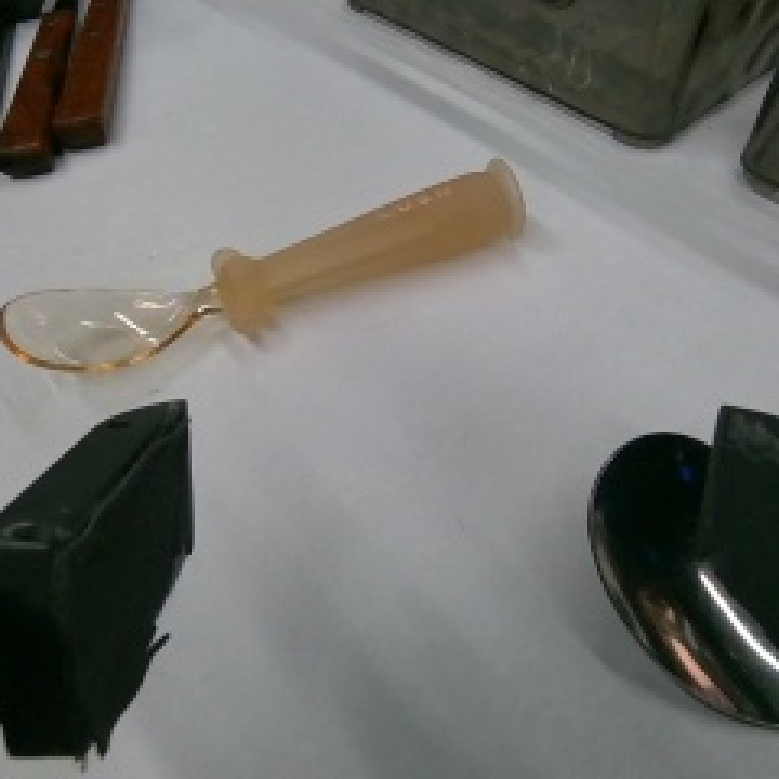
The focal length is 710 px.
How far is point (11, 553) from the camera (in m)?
0.060
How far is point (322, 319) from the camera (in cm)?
17.6
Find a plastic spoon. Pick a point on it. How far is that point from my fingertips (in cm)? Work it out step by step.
Where the fingertips would meet: at (431, 431), depth ≈ 11.2 cm
Plastic spoon: at (82, 332), depth ≈ 18.0 cm
Forward = object depth - fingertip depth = 18.0 - 11.2 = 6.8 cm
Right of the fingertips ≈ -8.4 cm
Down from the fingertips ≈ -2.1 cm
Straight-line distance = √(forward² + right² + down²) = √(6.8² + (-8.4)² + (-2.1)²) = 11.0 cm
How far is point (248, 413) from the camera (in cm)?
16.0
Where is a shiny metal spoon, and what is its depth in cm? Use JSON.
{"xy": [692, 628], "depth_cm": 10.5}
